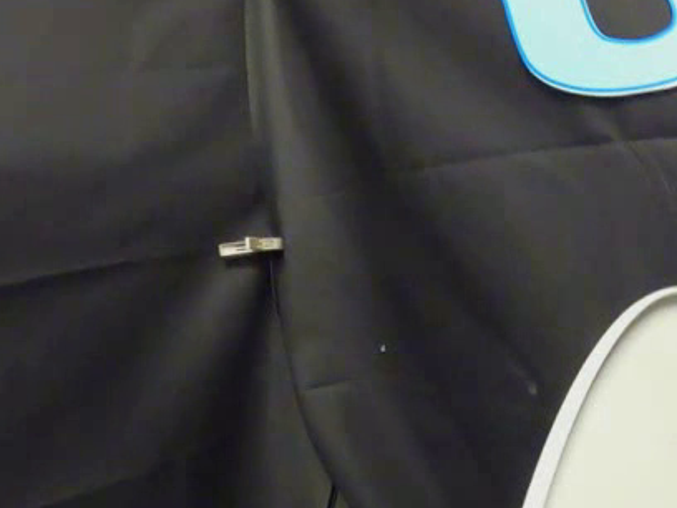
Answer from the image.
the surface at 336,379 further from lens than the surface at 60,449
Options: No | Yes
-> Yes
the surface at 251,302 further from lens than the surface at 571,95
Options: Yes | No
-> Yes
the surface at 511,195 further from lens than the surface at 621,83
Options: Yes | No
-> Yes
Please tell me the depth of the surface at 355,17 as seen from the camera.
Options: 82.3 cm | 55.0 cm
-> 82.3 cm
The surface at 621,83 and the surface at 355,17: distance?
Options: 4.7 cm | 10.1 cm | 46.2 cm | 21.6 cm
-> 46.2 cm
